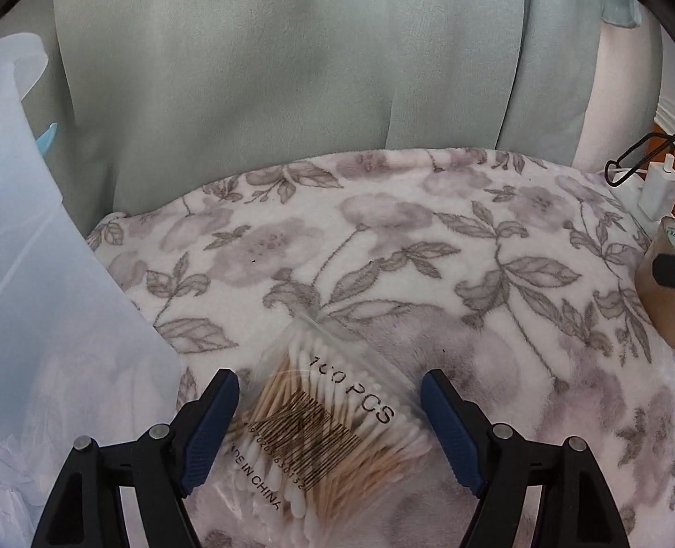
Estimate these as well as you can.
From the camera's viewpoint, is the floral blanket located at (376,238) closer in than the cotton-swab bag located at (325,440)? no
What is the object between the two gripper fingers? A clear bag of cotton swabs
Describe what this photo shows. A gripper's two dark fingers with blue pads are on either side of a clear bag of cotton swabs, which rests on a soft white blanket with a purple-grey floral pattern. A translucent, pale bluish plastic item fills the left side, and grey-green fabric hangs across the back. At the right edge are a few partly visible items, including a small white object and something with a thin black wire-like frame.
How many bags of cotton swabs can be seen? There is one bag of cotton swabs.
